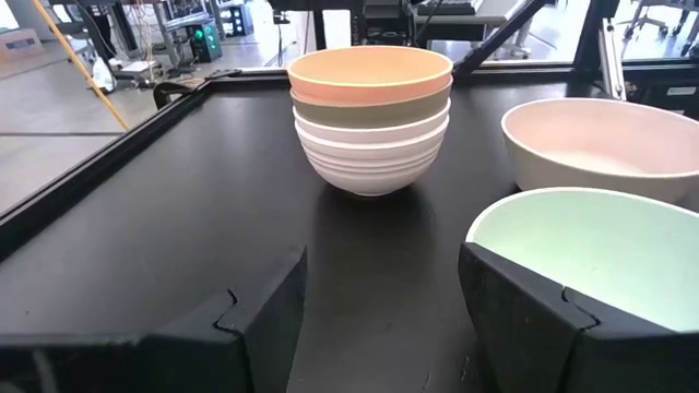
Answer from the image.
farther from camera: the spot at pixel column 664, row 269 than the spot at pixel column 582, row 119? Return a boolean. false
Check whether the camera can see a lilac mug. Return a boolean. false
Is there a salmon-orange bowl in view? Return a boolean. true
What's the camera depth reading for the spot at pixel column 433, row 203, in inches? 14.1
